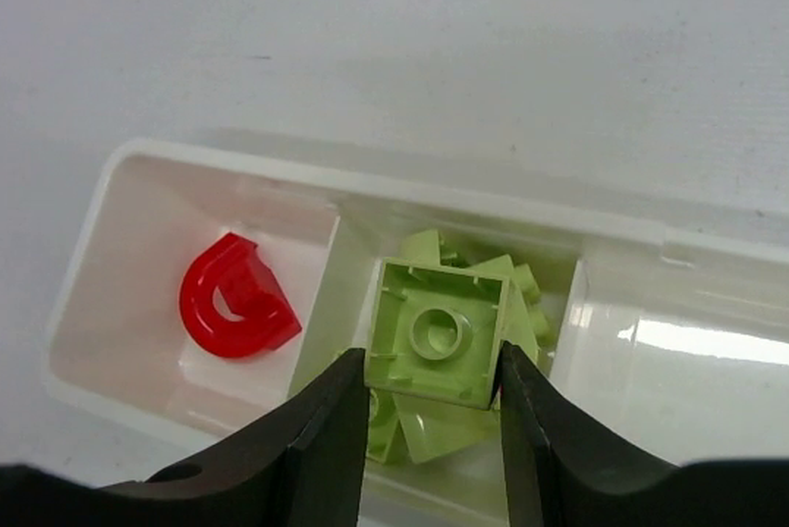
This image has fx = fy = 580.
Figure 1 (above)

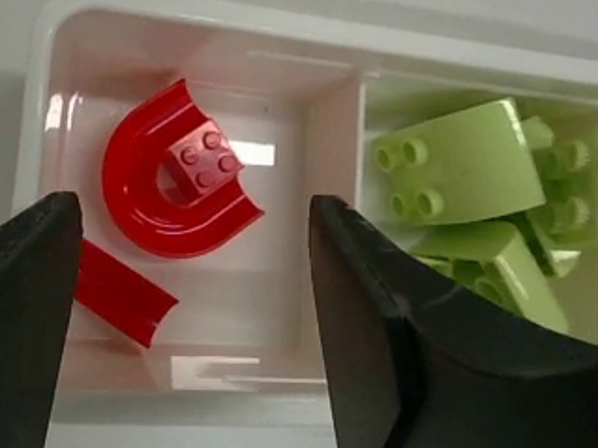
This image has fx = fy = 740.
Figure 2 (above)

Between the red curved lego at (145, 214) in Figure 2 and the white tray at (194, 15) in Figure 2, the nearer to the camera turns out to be the white tray.
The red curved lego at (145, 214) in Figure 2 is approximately 4.0 cm in width.
